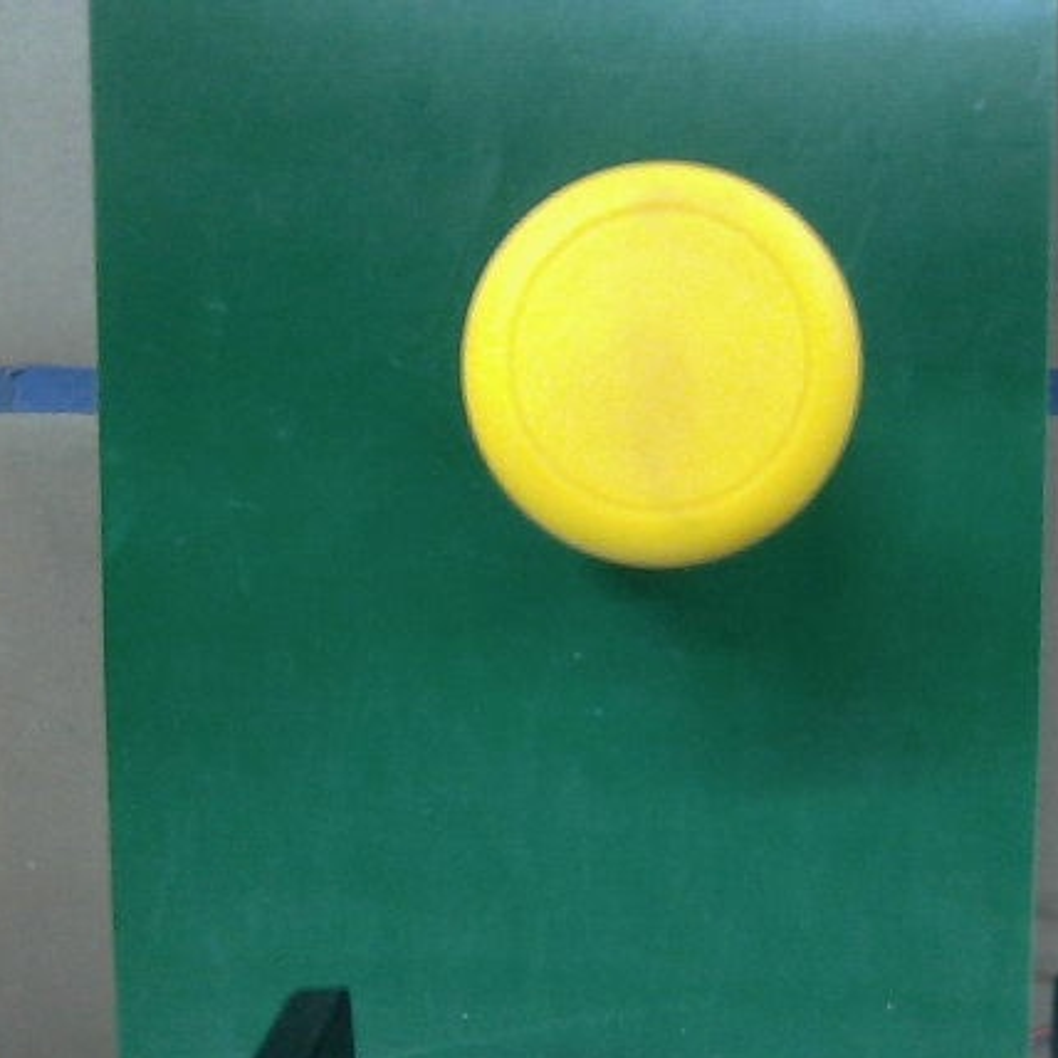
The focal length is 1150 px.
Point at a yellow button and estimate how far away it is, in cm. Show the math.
Position in the image: (661, 364)
Edge pixels: (661, 161), (661, 567)
Size in pixels = 567 − 161 = 406 px
Physical size ≈ 4.8 cm
Depth = focal length × physical size / size in pixels = 1150 × 4.8 / 406 = 13.6 cm
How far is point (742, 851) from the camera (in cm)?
18.5
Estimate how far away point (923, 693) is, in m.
0.182
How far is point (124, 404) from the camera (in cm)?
18.1
